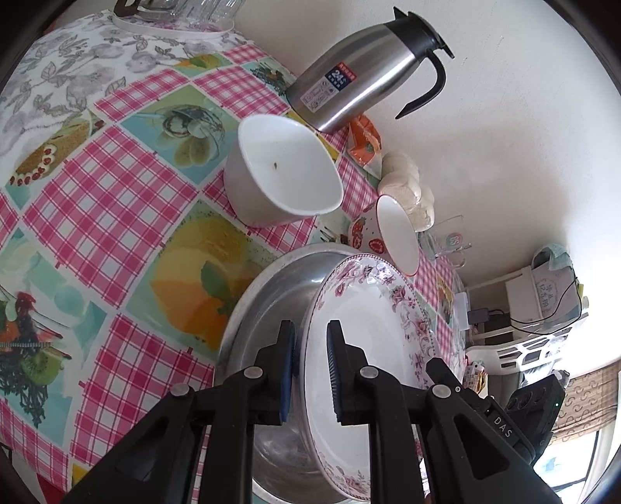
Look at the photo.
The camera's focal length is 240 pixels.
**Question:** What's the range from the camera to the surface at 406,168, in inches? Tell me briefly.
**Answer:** Its depth is about 15.9 inches.

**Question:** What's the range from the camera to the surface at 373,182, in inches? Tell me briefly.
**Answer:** Its depth is about 17.0 inches.

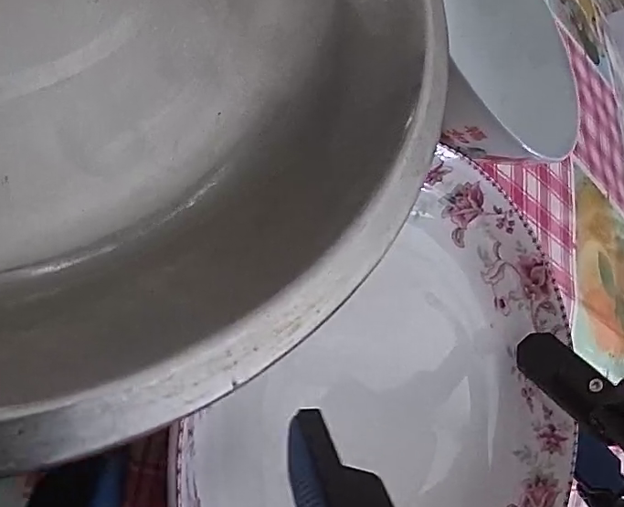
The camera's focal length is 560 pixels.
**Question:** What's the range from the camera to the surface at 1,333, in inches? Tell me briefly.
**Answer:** Its depth is about 2.9 inches.

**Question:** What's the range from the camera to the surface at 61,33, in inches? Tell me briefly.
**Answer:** Its depth is about 4.0 inches.

